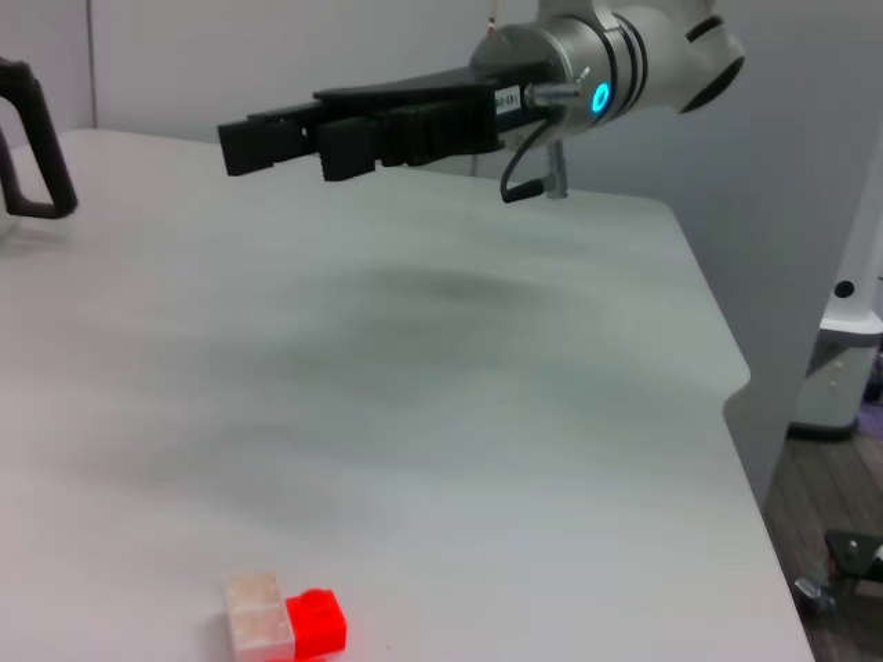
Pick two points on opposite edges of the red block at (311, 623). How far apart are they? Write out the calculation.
True size: about 1.5 cm
Endpoints: (292, 627), (344, 617)
Apparent size = sqrt((344 - 292)^2 + (627 - 617)^2) = 53 px
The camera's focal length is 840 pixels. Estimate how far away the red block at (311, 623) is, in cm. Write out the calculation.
Distance = focal length * true size / apparent size = 840 * 1.5 / 53 = 23.8 cm
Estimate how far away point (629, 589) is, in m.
0.28
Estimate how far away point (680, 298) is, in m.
0.56
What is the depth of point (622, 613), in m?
0.27
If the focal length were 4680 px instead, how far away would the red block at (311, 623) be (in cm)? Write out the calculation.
Distance = focal length * true size / apparent size = 4680 * 1.5 / 53 = 132.5 cm
